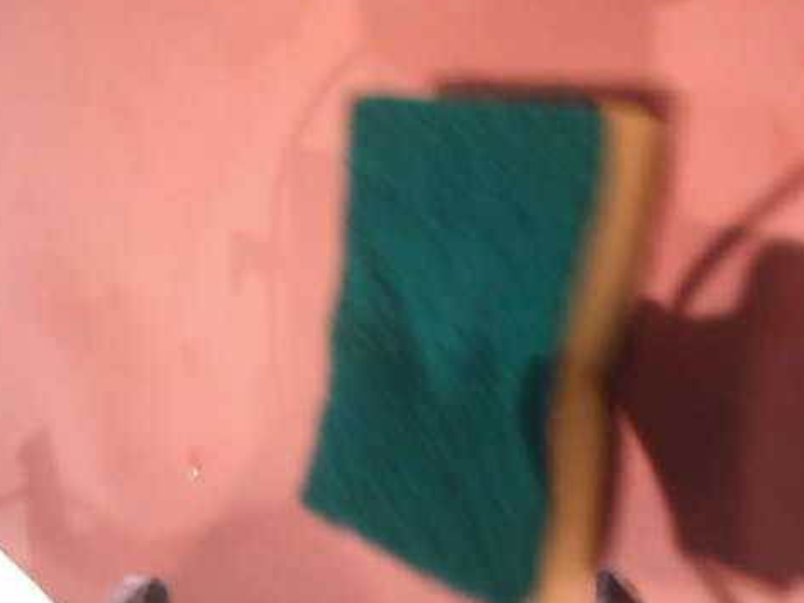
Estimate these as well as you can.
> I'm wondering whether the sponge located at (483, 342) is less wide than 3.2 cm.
Nope.
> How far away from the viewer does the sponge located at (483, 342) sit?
16.6 cm from the camera.
